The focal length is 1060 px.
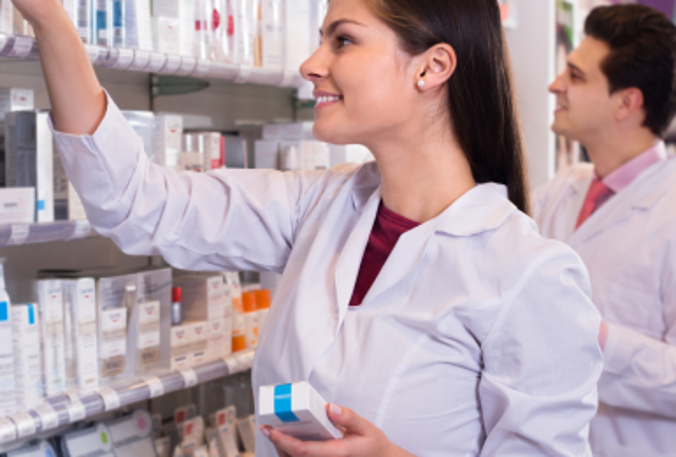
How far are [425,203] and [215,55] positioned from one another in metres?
1.28

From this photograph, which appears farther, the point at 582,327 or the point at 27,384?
the point at 27,384

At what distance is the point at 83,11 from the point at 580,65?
1.49 metres

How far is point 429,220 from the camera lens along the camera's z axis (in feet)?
5.70

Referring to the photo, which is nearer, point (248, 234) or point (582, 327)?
point (582, 327)

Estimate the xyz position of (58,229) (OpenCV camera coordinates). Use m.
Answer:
(-0.62, 0.00, 2.32)

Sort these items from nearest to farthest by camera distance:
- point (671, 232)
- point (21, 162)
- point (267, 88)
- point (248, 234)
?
1. point (248, 234)
2. point (21, 162)
3. point (671, 232)
4. point (267, 88)

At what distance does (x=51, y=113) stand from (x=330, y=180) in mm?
539

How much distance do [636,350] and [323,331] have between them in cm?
129

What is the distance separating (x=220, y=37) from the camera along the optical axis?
292 centimetres

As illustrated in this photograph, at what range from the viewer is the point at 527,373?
156 centimetres

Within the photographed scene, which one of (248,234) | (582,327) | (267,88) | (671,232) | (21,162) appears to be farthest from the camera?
(267,88)

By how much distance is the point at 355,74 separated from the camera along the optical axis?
5.61 ft

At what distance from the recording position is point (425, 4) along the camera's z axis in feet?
5.67

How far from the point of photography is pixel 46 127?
7.61ft

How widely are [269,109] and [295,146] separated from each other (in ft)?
2.85

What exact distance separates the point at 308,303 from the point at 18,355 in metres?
0.88

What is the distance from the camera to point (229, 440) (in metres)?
3.20

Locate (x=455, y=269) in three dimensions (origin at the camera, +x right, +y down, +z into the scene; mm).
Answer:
(181, 64, 1644)

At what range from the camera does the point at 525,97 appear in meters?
4.92

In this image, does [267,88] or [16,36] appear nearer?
[16,36]

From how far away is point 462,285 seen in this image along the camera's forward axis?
64.0 inches

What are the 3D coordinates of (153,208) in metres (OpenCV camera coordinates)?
(-0.32, -0.04, 1.81)
